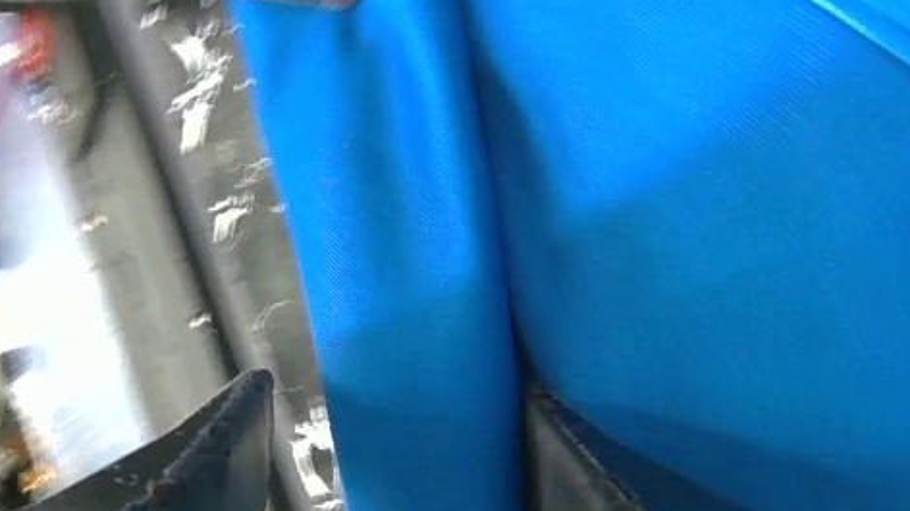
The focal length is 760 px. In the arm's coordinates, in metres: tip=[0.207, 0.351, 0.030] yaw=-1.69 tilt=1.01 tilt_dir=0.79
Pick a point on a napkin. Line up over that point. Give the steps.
Napkin: at (639, 211)
Going straight down, the gripper lands at: (386, 393)
Offset right in the image: about 0.041 m
Offset up in the image: about 0.040 m
Image right, in the arm's axes = (cos(yaw), sin(yaw)) = (cos(-1.69), sin(-1.69)) = (-0.119, -0.993)
Image up, in the arm's axes = (-sin(yaw), cos(yaw)) = (0.993, -0.119)
Move = offset right * image right + offset up * image up = 0.041 * (-0.119, -0.993) + 0.040 * (0.993, -0.119) = (0.035, -0.045) m
Target = tip + move = (0.207, 0.351) + (0.035, -0.045) = (0.242, 0.306) m
Distance to move = sqrt(0.035^2 + (-0.045)^2) = 0.057 m
Lined up to begin with (within 0.02 m)? 0.057 >= 0.02, so no
